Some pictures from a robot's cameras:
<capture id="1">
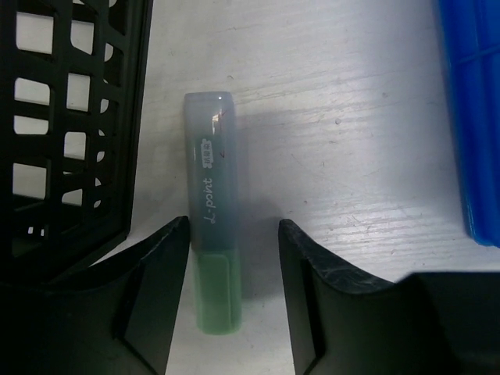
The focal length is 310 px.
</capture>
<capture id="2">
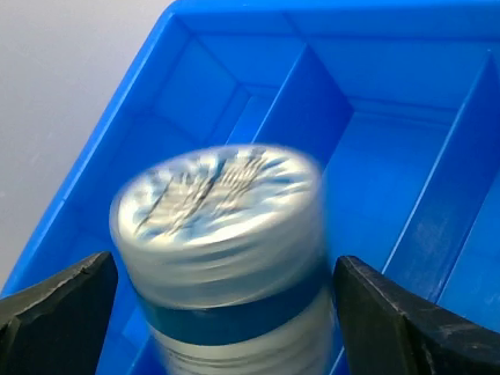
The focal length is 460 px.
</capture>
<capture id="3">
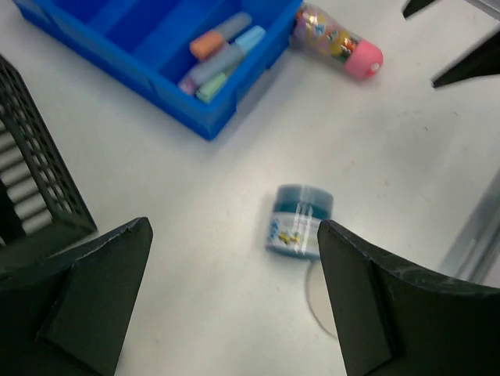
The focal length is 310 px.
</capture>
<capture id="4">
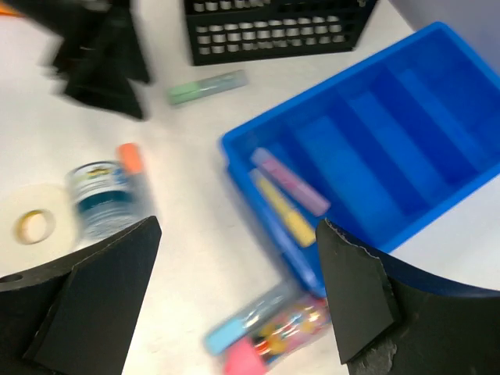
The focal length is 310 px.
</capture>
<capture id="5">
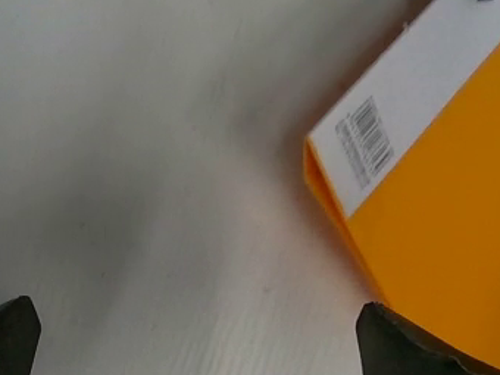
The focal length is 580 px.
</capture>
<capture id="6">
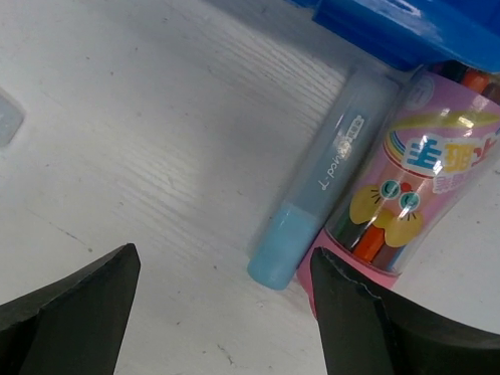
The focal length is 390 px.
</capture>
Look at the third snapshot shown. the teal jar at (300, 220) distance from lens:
12.0 in
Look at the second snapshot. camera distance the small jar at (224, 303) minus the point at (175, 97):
-5.9 in
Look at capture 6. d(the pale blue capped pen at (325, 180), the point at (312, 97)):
1.6 in
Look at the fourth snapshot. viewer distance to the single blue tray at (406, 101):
16.5 in
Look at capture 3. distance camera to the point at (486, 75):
9.6 in
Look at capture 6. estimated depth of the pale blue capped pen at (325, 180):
7.5 in
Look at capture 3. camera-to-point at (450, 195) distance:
15.2 in
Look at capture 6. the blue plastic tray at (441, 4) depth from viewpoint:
4.4 in
